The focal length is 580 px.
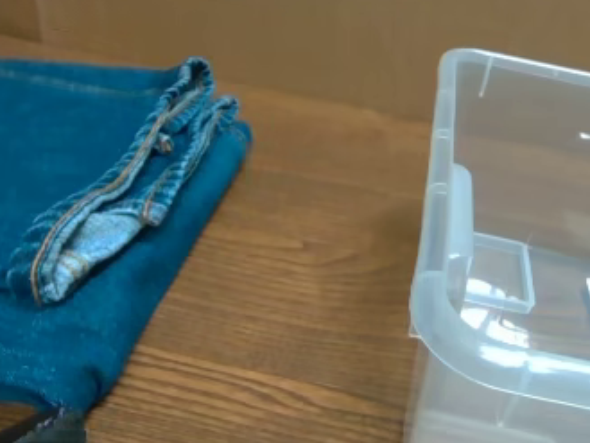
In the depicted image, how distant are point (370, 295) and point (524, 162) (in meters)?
0.142

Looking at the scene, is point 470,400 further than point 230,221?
No

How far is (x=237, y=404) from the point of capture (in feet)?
0.960

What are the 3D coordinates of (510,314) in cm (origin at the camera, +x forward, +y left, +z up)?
(35.5, -13.7, -5.9)

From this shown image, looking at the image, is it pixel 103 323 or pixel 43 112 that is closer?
pixel 103 323

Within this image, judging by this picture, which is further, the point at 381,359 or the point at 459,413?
the point at 381,359

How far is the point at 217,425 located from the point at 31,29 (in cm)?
56.4

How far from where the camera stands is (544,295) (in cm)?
37.4

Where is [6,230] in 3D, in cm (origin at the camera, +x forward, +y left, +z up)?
(31.5, 14.6, -0.5)

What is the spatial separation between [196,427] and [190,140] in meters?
0.202

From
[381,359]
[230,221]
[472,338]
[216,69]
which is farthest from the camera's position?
[216,69]

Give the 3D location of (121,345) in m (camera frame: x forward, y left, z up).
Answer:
(0.292, 0.083, -0.060)

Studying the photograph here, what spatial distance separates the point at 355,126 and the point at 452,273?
0.420 metres

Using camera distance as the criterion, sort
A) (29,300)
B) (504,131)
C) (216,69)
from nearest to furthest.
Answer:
(29,300) → (504,131) → (216,69)

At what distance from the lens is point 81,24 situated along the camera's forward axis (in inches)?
26.01

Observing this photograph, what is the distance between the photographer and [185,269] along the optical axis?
0.377 m

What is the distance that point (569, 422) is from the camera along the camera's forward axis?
0.161 m

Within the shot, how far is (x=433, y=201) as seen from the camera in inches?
8.15

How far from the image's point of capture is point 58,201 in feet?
1.125

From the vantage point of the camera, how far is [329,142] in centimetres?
54.6

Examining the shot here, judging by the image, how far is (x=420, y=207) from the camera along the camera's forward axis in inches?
18.25

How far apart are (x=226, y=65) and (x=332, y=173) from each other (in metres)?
0.219

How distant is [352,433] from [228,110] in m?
0.287
